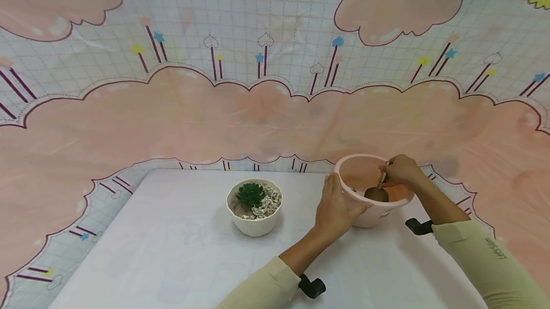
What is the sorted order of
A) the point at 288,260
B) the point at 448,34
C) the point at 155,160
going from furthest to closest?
the point at 155,160
the point at 448,34
the point at 288,260

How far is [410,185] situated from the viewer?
44.0cm

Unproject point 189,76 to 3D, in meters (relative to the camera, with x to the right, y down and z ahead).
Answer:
(-0.213, -0.203, 0.481)

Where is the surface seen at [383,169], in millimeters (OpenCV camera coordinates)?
(267, 43, 533)

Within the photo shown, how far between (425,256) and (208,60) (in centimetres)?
72.4

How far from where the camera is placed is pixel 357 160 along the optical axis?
61.0 cm

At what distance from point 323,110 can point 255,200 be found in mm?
313

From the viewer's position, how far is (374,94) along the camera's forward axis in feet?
1.69

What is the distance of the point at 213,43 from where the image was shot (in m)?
0.43

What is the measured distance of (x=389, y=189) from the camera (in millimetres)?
577

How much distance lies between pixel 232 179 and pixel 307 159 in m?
0.27

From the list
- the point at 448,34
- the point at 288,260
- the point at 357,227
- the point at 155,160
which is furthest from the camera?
the point at 155,160

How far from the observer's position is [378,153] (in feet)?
2.18

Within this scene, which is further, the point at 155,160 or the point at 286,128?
the point at 155,160

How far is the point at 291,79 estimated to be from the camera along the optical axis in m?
0.49

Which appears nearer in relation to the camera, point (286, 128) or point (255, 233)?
point (255, 233)

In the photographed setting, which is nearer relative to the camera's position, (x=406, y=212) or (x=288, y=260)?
(x=288, y=260)

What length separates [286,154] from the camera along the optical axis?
679mm

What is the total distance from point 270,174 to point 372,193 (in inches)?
14.68

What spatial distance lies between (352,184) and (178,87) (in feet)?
1.91

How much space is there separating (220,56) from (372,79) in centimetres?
35.2

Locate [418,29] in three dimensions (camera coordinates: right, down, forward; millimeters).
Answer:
(274, -274, 407)

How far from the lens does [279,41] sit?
1.382ft
